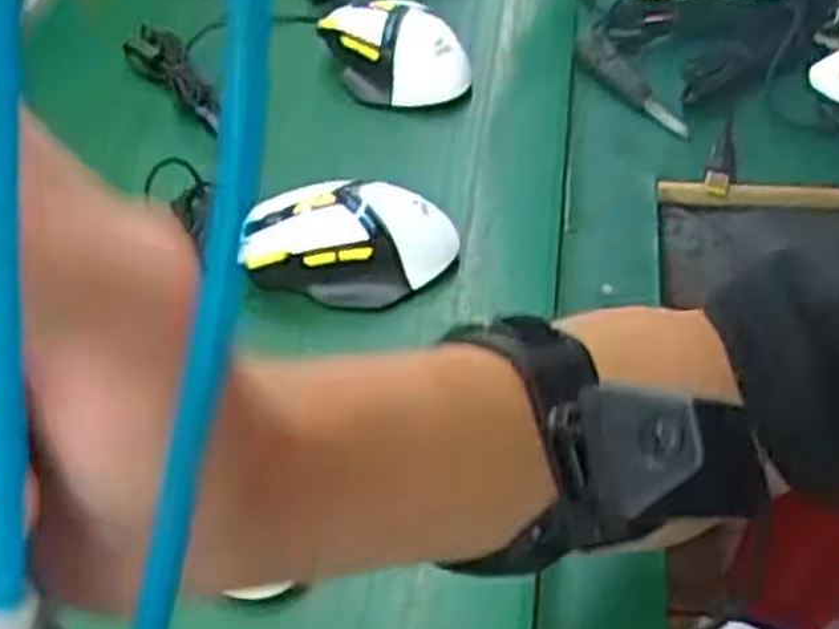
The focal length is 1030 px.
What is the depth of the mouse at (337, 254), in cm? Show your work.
Endpoints: (242, 238), (460, 253)
True span ~ 11.4 cm
Span in pixels = sqrt((460 - 242)**2 + (253 - 238)**2) = 219 px
Depth = focal length * true span / span in pixels = 1030 * 11.4 / 219 = 53.6 cm
